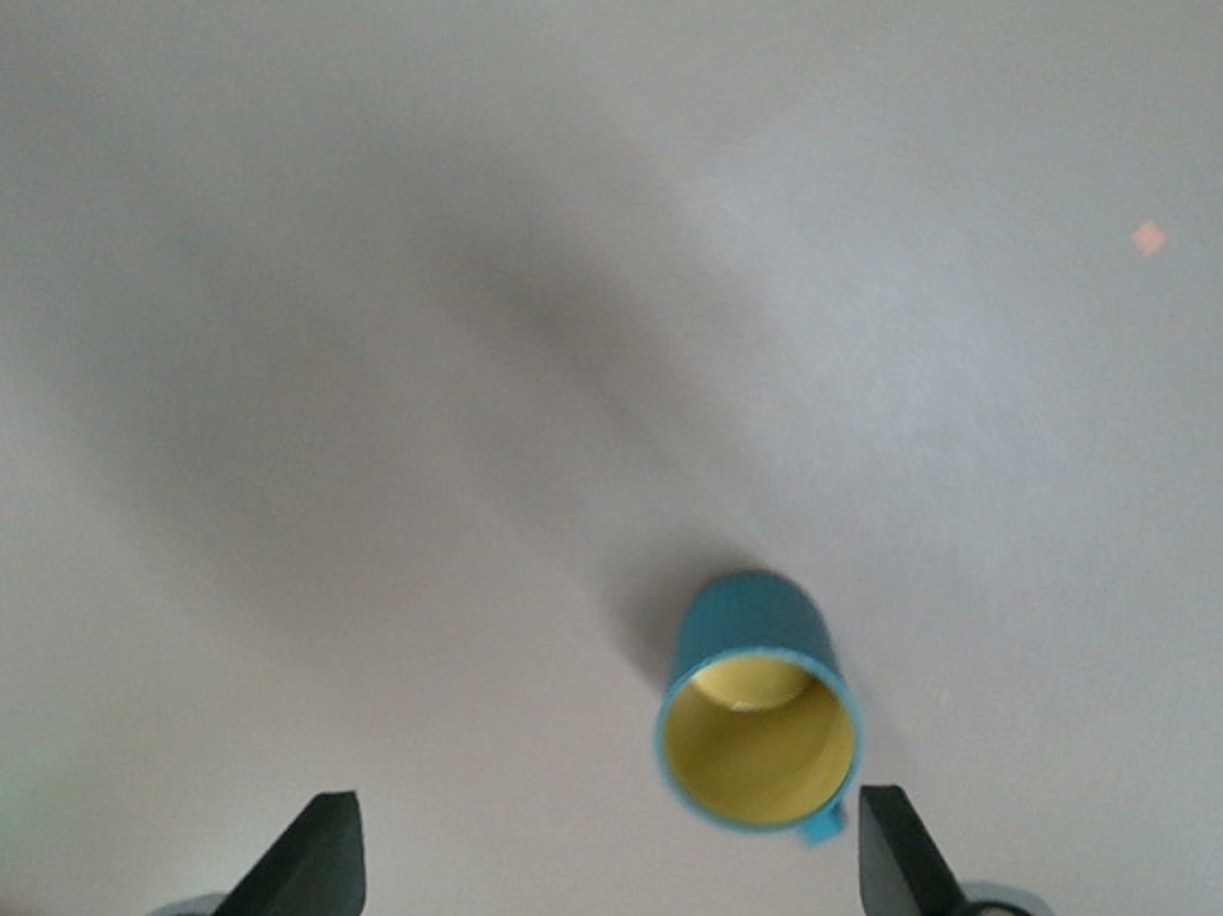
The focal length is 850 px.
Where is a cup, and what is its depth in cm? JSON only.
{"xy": [760, 736], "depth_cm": 38.1}
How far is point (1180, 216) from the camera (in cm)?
34.6
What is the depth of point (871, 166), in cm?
35.3
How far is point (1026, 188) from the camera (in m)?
0.349
